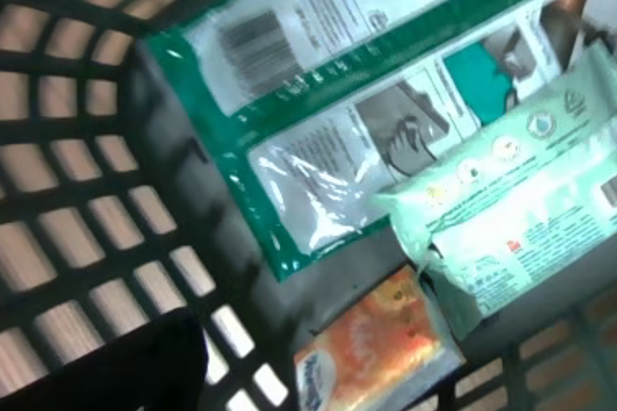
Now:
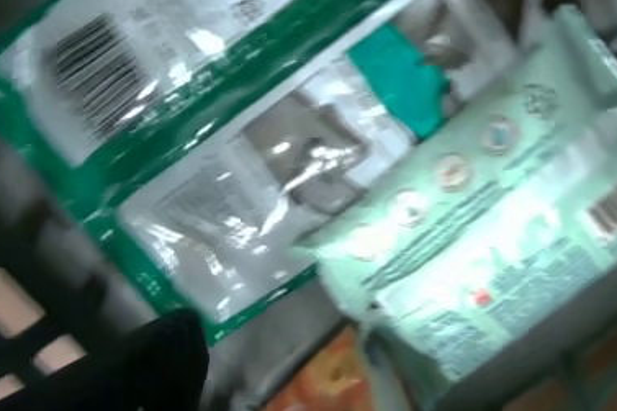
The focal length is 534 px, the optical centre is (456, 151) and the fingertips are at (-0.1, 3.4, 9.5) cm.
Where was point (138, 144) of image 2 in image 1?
[277, 105]
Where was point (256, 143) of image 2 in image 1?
[364, 115]
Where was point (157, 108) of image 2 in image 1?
[299, 81]
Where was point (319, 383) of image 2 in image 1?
[384, 302]
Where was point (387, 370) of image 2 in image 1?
[433, 300]
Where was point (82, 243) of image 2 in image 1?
[213, 175]
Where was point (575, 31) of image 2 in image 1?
[601, 61]
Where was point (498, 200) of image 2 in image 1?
[536, 172]
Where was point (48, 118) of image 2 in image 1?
[212, 78]
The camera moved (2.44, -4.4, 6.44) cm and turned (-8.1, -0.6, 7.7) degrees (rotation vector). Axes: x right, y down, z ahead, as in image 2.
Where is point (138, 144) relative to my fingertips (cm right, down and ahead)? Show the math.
Match in image 1: (277, 105)
Lens distortion: small
With the camera's turn undone = (277, 105) rotated by (8.1, 0.6, -7.7) degrees = (270, 53)
Disparity in x = 270 − 138 = 132 px
Pixels from centre = 270 − 456 = -186 px
Depth = (focal length × move right − pixels from centre × move ahead) ÷ disparity = (534 × 2.44 − (-186) × 6.44) ÷ 132 = (1302.96 − (-1197.84)) ÷ 132 = 2500.8 ÷ 132 = 18.9 cm
Right of the camera ≈ -11.4 cm
Down from the camera ≈ -0.2 cm
From the fingertips = (right, down, depth) − fingertips = (-11.4, -0.2, 18.9) − (-0.1, 3.4, 9.5) = (-11.3, -3.6, 9.4) cm
Between the fingers? no
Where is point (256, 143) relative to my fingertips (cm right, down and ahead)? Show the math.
Match in image 1: (364, 115)
Lens distortion: small
With the camera's turn undone = (364, 115) rotated by (8.1, 0.6, -7.7) degrees = (359, 51)
Disparity in x = 359 − 256 = 103 px
Pixels from centre = 359 − 456 = -97 px
Depth = (focal length × move right − pixels from centre × move ahead) ÷ disparity = (534 × 2.44 − (-97) × 6.44) ÷ 103 = (1302.96 − (-624.68)) ÷ 103 = 1927.64 ÷ 103 = 18.7 cm
Right of the camera = (x − centre x) × depth ÷ focal length = (256 − 456) × 18.7 ÷ 534 = -7.0 cm
Down from the camera = (y − centre y) × depth ÷ focal length = (143 − 151) × 18.7 ÷ 534 = -0.3 cm
From the fingertips = (right, down, depth) − fingertips = (-7.0, -0.3, 18.7) − (-0.1, 3.4, 9.5) = (-6.9, -3.7, 9.2) cm
Between the fingers? no
